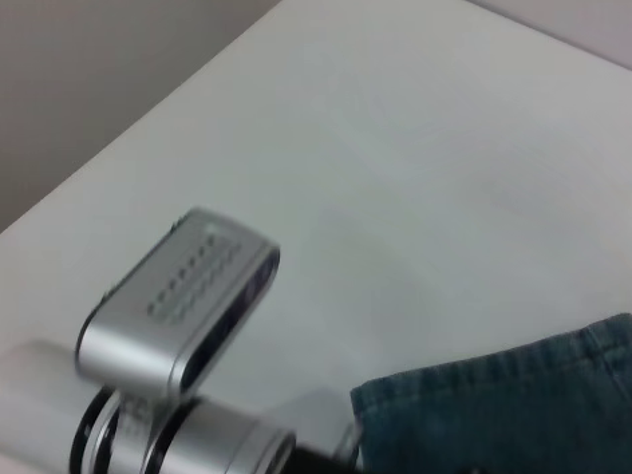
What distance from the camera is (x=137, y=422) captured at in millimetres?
341

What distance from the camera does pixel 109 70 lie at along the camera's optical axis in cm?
104.0

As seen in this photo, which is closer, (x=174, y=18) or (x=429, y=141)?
(x=429, y=141)

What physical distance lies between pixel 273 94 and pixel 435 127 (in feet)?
0.63

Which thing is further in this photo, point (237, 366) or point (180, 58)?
point (180, 58)

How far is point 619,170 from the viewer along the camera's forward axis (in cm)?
53.3

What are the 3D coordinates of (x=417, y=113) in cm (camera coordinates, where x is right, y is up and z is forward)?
(8.2, 10.0, 66.0)

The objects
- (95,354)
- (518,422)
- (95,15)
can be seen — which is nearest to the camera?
(95,354)

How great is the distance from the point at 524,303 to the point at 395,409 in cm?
10.4

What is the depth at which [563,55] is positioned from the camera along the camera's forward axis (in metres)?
0.62

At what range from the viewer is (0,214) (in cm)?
105.8

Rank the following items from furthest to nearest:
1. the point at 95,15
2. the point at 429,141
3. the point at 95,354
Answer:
the point at 95,15 > the point at 429,141 > the point at 95,354

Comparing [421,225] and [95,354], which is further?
[421,225]

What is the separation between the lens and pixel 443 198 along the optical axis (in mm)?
590

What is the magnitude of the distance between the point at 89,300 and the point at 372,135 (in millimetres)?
281

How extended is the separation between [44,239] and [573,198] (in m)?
0.50

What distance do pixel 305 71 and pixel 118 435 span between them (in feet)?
1.63

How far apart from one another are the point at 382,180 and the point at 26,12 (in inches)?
21.29

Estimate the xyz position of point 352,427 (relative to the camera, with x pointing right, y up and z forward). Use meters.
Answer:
(0.023, -0.120, 0.505)

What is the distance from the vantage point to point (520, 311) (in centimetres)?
50.2

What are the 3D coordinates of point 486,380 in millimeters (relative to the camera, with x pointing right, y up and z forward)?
(102, -86, 481)

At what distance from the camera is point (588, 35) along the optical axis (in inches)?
22.95

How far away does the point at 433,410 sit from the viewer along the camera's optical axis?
0.48m
